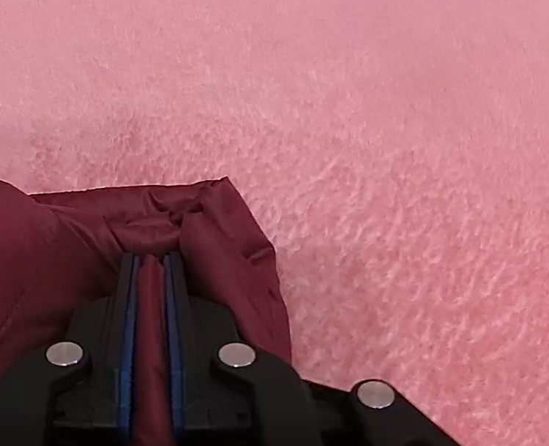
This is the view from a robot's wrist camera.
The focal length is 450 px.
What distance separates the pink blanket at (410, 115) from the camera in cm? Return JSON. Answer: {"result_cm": 16.0}
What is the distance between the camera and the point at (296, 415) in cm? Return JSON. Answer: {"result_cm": 7.0}
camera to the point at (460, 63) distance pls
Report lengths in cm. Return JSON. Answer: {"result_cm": 17.4}
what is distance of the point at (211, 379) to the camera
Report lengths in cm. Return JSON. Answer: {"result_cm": 7.9}
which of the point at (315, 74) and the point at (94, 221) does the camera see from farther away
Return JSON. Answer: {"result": "point at (315, 74)"}
